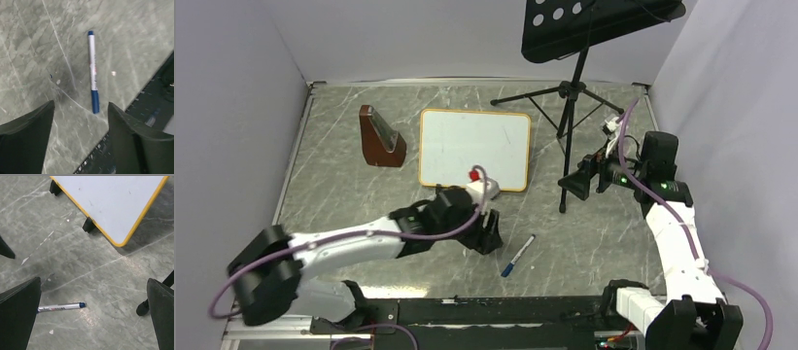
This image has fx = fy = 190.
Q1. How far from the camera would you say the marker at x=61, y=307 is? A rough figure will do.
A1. The camera depth at the marker at x=61, y=307 is 38 centimetres.

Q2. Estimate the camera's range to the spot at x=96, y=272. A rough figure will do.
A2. The camera depth at the spot at x=96, y=272 is 37 centimetres.

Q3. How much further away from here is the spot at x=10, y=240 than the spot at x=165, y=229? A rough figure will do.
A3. Subtracting the depth of the spot at x=165, y=229 from that of the spot at x=10, y=240 gives 14 centimetres.

